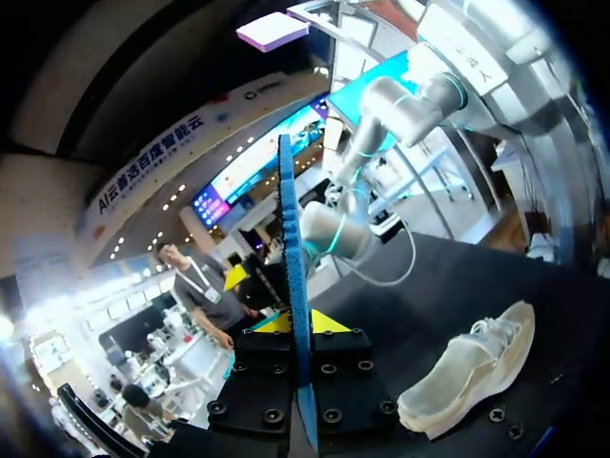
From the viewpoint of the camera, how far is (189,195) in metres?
6.428

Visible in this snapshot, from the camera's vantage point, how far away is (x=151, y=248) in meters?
6.256

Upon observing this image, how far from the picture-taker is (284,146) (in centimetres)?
9.2

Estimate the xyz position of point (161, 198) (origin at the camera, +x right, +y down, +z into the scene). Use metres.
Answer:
(-4.619, -1.128, 5.342)

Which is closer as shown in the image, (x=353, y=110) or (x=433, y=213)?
(x=353, y=110)

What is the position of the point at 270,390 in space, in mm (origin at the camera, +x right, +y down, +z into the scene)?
(-12, 56, 55)

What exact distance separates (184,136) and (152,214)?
9.331ft

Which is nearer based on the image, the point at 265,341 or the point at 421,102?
the point at 265,341

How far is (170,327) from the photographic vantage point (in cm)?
437.2

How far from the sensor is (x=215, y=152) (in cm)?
562.2

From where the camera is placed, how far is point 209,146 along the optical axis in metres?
4.738

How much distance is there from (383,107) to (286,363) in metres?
0.502

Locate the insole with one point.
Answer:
[292, 277]

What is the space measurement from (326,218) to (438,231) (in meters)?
2.335

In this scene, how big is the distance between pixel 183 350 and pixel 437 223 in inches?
123.14

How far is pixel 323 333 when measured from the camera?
0.277 feet

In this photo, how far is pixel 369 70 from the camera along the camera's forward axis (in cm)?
124.7

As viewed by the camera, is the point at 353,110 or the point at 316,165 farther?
the point at 316,165
